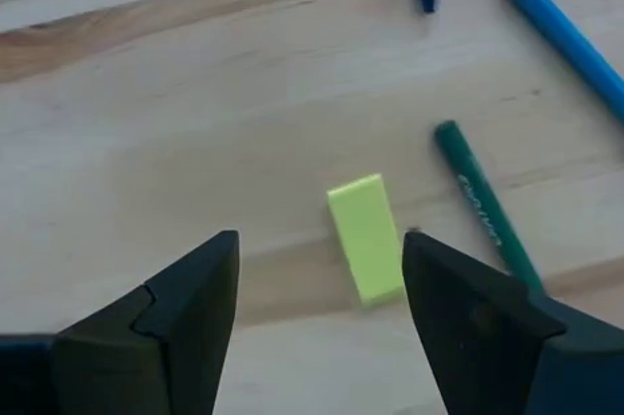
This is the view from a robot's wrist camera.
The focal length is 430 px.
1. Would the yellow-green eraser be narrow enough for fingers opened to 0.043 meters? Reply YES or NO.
YES
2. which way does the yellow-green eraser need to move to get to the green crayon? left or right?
right
